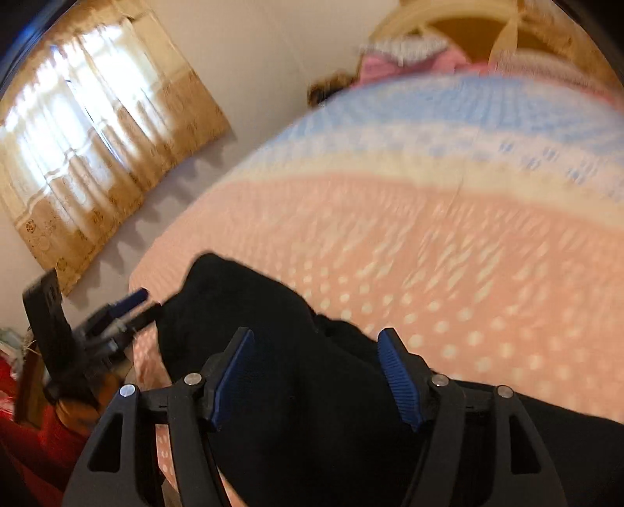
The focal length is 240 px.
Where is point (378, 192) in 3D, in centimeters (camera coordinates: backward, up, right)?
(-28.2, 9.7, 8.0)

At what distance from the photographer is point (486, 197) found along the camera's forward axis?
0.650 feet

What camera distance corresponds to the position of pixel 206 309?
23.9 cm

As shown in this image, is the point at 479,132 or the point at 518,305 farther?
the point at 479,132

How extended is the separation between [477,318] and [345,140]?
42.7 centimetres

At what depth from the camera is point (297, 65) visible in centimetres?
149.1

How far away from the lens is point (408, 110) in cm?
44.1

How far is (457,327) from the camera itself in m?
0.135

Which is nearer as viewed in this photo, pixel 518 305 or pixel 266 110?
pixel 518 305

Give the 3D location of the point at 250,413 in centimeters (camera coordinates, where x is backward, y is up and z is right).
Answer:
(-12.5, -8.7, -3.9)

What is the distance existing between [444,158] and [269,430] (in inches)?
13.98

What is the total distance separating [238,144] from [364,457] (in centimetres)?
176.6

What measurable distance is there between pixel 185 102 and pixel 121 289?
4.103ft

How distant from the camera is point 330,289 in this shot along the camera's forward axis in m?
0.222

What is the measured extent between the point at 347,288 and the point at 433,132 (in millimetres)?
327

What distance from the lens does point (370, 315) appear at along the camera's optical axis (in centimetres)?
18.2

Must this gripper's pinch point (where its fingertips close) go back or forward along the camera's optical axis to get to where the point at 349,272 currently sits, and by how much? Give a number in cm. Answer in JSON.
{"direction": "forward", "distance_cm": 9.7}

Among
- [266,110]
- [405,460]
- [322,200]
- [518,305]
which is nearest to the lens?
[405,460]

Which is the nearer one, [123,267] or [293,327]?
[293,327]

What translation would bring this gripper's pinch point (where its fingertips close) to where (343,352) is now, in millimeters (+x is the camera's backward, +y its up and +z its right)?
(-14, -14, 17)

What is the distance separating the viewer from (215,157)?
138.9 centimetres

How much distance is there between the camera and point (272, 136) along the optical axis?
1.601 metres

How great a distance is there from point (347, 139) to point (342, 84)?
1.241 metres

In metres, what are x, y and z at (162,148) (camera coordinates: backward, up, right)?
(-1.079, 0.717, -0.899)

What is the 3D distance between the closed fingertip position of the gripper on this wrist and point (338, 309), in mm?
76

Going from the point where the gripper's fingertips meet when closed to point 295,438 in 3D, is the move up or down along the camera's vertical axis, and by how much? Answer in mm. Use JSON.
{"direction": "down", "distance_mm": 59}

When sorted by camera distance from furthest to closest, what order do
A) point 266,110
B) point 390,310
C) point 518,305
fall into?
point 266,110 → point 390,310 → point 518,305
